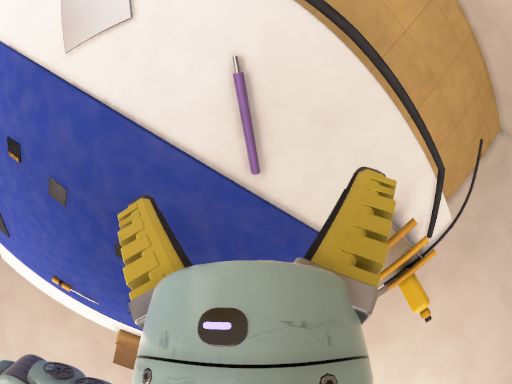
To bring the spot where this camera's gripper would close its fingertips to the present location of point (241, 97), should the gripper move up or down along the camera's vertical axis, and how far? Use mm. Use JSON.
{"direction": "up", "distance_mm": 111}

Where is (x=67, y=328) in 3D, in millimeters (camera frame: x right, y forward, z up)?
(-2015, 1232, -1459)

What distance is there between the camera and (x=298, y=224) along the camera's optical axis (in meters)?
0.332

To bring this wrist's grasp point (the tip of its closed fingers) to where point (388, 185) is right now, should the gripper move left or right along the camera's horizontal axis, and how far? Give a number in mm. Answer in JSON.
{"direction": "right", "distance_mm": 65}

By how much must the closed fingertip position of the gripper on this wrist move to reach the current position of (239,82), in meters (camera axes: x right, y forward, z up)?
(-0.016, 0.090, 0.126)

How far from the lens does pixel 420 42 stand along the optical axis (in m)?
0.691

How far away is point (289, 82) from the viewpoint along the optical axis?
0.220 meters

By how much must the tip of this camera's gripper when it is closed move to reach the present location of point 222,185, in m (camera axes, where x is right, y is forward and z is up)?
(-0.044, 0.166, 0.015)

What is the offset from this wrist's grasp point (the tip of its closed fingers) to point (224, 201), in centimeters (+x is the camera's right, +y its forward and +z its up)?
(-4.4, 18.1, -0.8)

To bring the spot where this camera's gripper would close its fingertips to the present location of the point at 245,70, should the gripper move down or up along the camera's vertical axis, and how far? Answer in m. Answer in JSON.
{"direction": "up", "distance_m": 0.144}

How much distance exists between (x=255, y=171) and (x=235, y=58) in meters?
0.142

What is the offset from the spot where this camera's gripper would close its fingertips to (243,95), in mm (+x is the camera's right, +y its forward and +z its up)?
(-12, 98, 113)

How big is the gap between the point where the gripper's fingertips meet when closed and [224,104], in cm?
16.2

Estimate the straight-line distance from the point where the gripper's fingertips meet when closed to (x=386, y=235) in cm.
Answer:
7.4

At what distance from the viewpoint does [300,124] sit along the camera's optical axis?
249mm

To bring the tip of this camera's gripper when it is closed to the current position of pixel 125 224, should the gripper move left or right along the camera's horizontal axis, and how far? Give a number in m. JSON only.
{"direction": "left", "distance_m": 0.065}

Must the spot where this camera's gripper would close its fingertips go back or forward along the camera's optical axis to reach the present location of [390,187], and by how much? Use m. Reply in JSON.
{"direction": "back", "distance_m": 0.032}

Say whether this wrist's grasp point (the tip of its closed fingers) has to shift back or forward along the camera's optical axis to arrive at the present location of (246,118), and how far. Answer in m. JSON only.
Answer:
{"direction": "forward", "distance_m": 0.113}
